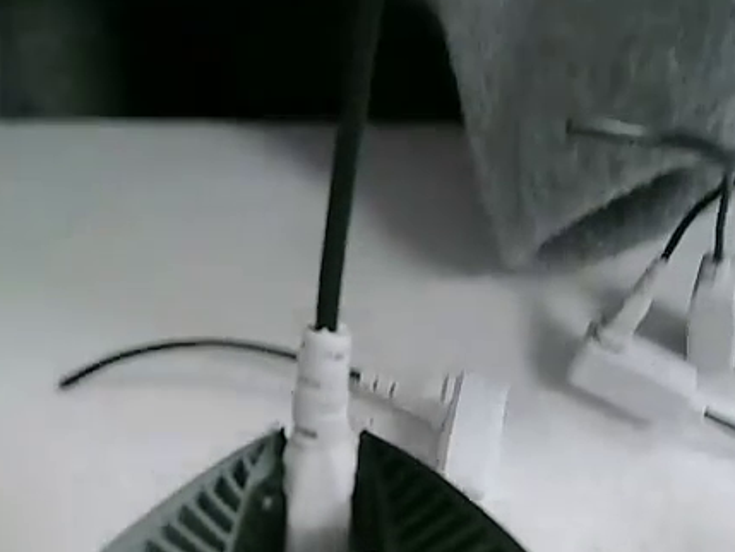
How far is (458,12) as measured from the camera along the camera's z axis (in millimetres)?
264

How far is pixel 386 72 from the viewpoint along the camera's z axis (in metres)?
0.35

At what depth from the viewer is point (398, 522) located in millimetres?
108

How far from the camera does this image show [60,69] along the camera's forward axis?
0.35 meters

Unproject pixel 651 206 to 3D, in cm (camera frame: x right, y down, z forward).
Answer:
(11.9, -2.9, 33.5)

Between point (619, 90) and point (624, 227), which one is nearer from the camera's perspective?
point (619, 90)

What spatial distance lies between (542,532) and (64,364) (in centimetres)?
18.8

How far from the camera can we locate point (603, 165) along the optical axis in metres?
0.26

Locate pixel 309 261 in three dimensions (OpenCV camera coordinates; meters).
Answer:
(-0.025, -0.006, 0.327)

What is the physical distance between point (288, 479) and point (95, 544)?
17.3cm

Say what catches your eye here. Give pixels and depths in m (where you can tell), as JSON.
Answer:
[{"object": "cloth", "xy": [621, 52], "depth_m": 0.245}, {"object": "table", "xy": [5, 240], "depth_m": 0.317}, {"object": "black cord", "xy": [340, 223]}]

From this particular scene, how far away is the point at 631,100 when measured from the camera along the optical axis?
0.25m

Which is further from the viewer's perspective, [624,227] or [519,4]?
[624,227]

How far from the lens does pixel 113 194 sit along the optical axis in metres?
0.33

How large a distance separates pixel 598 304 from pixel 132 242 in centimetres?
19.8

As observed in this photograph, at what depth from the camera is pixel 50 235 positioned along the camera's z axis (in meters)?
0.32

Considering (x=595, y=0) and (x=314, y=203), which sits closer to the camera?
(x=595, y=0)

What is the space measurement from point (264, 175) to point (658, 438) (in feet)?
0.64
